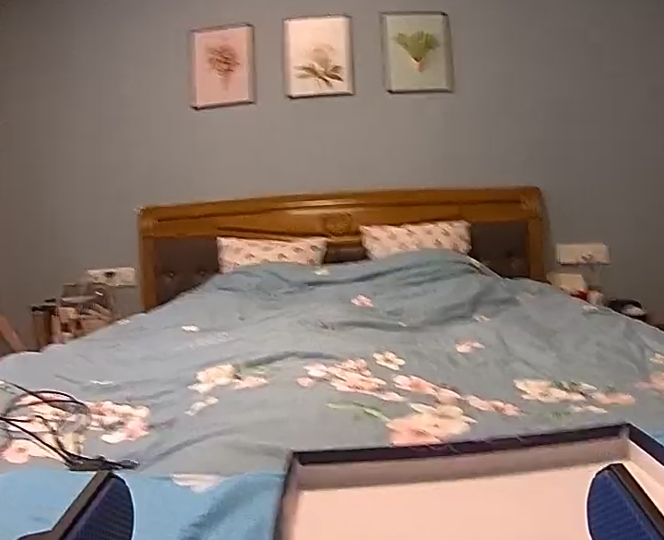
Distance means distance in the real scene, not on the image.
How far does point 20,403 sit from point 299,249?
4.853ft

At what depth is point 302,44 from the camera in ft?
8.130

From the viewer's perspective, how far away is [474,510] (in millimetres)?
377

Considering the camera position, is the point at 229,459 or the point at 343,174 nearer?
the point at 229,459

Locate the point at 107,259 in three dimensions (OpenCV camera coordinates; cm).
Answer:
(-108.7, -6.2, 260.7)

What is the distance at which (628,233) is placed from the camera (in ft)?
8.019

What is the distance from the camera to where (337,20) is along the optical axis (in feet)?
8.073

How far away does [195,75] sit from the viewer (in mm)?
2520

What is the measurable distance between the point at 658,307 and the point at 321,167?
5.771 ft

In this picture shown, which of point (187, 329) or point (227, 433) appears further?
point (187, 329)

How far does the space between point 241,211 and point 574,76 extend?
1.670m

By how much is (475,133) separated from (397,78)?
16.78 inches

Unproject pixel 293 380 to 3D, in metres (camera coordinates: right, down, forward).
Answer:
(-0.059, 0.169, 0.862)

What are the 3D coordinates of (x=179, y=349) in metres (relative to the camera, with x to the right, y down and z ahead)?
(-0.353, 0.179, 1.271)

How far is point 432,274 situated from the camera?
82.01 inches

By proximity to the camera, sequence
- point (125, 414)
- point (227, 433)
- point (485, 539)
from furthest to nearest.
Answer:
1. point (125, 414)
2. point (227, 433)
3. point (485, 539)

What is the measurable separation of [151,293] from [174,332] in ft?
3.347

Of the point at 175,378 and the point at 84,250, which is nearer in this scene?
the point at 175,378

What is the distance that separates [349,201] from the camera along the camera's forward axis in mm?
2454

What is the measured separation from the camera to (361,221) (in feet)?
7.936

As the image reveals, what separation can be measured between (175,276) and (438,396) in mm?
1840

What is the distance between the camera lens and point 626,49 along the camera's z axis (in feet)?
7.789

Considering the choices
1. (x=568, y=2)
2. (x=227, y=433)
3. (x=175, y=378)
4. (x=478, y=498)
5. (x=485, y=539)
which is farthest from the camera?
(x=568, y=2)
